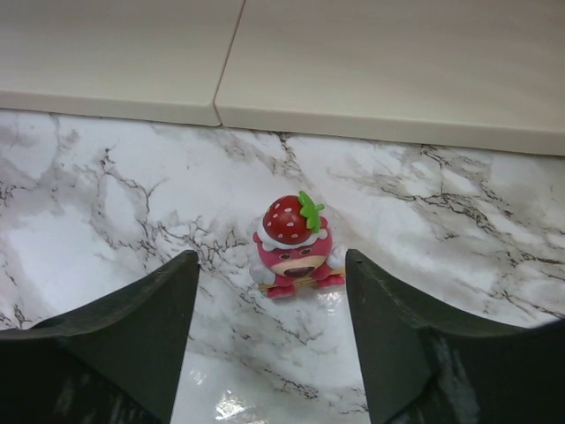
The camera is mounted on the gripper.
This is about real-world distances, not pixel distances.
Distance of pixel (210, 253) relative to pixel (223, 359)? Answer: 0.062 metres
Distance of pixel (230, 356) relative to pixel (292, 16)? Answer: 0.225 metres
Distance of pixel (131, 170) relative to pixel (218, 64)? Answer: 0.095 metres
Distance of pixel (386, 124) from the lens? Answer: 0.207 metres
Which lies at the greater depth: pixel (218, 64) or pixel (230, 356)? Answer: pixel (218, 64)
